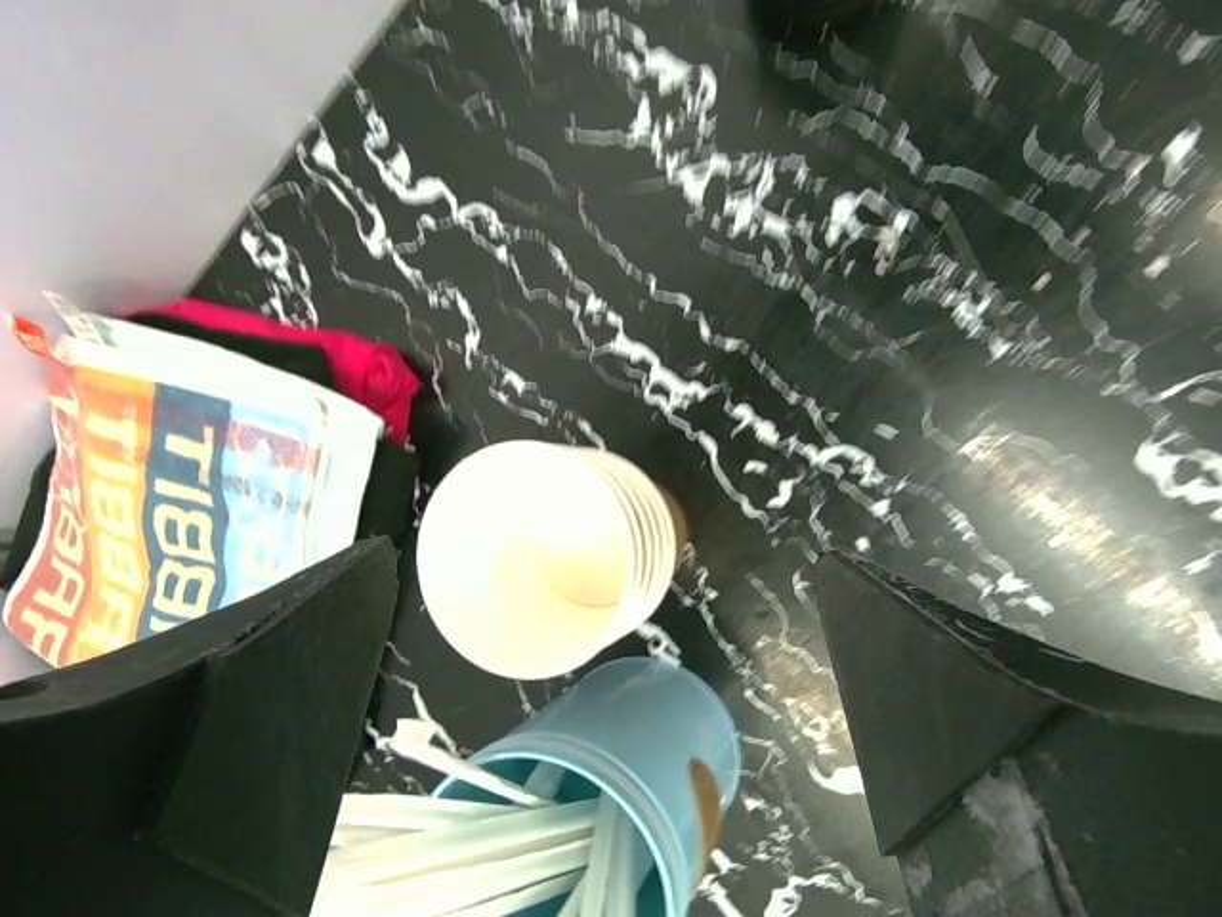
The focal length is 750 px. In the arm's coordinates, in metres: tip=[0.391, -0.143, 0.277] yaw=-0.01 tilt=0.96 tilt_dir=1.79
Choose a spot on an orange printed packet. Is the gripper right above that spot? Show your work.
Orange printed packet: at (174, 497)
Going straight down, the gripper lands at: (760, 532)
Gap right in the image ≈ -0.346 m
Gap up in the image ≈ 0.015 m
Image right, in the arm's axes = (cos(yaw), sin(yaw)) = (cos(-0.01), sin(-0.01)) = (1.000, -0.010)
Image up, in the arm's axes = (-sin(yaw), cos(yaw)) = (0.010, 1.000)
Move = gap right × image right + gap up × image up = -0.346 × (1.000, -0.010) + 0.015 × (0.010, 1.000) = (-0.346, 0.018) m
New position = tip + move = (0.391, -0.143) + (-0.346, 0.018) = (0.045, -0.125) m
Distance to move = √((-0.346)² + 0.018²) = 0.346 m
Lined up (within 0.02 m)? 0.346 ≥ 0.02, so no
